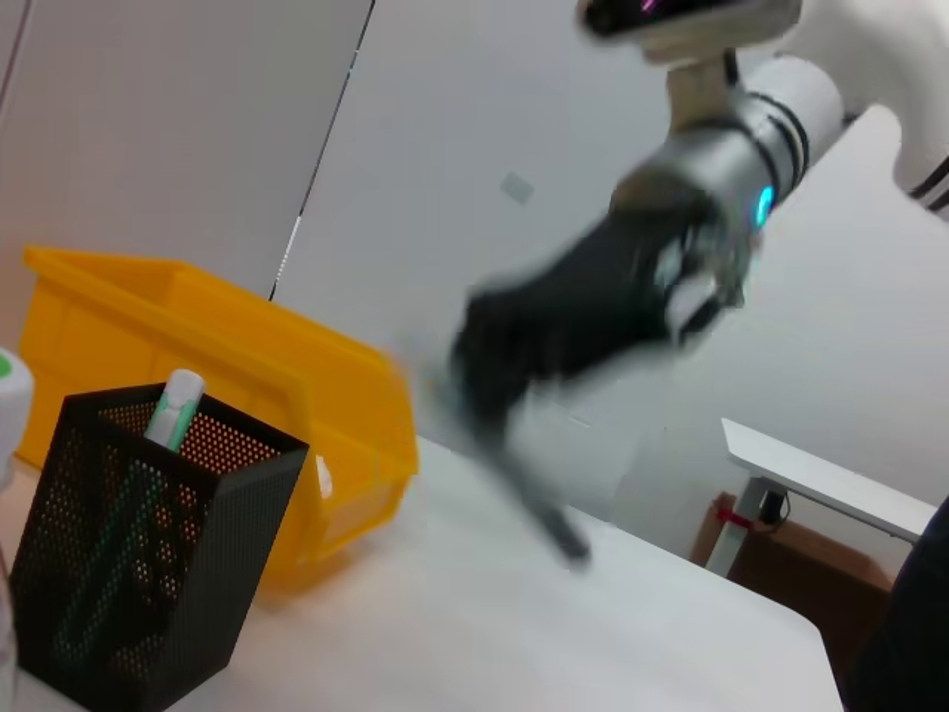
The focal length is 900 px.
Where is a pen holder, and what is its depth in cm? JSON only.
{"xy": [146, 545], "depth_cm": 33.5}
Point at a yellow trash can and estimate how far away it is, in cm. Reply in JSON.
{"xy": [113, 322], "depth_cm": 49.0}
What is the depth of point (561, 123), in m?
0.870
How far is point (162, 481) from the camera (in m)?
0.331
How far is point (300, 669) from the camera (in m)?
0.430
